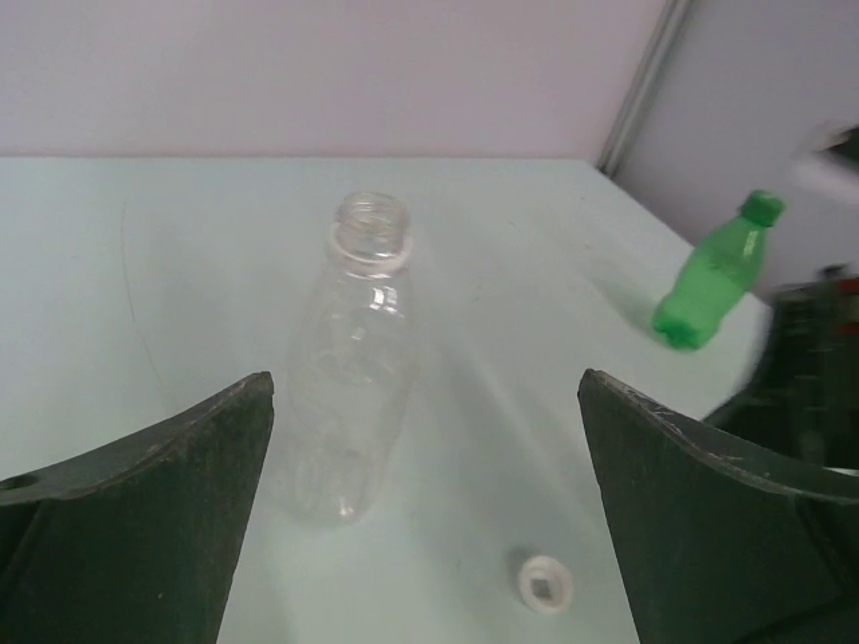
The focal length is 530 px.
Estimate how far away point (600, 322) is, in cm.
52.9
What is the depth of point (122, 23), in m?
0.506
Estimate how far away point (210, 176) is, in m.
0.584
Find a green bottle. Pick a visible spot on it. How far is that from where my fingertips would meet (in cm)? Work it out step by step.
Where the fingertips would meet: at (427, 388), depth ≈ 14.9 cm
Green bottle: at (722, 267), depth ≈ 46.8 cm
Ahead = object depth - fingertip depth = 46.8 - 14.9 = 31.9 cm
Right of the fingertips ≈ 26.2 cm
Down from the fingertips ≈ -7.0 cm
Total distance = √(ahead² + right² + down²) = √(31.9² + 26.2² + (-7.0)²) = 41.9 cm
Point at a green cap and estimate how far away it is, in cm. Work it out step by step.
Position in the image: (761, 207)
Edges: (746, 198), (776, 218)
Span in pixels = √((776 - 746)² + (218 - 198)²) = 36 px
True span ≈ 2.9 cm
Depth = focal length × true span / span in pixels = 530 × 2.9 / 36 = 42.7 cm
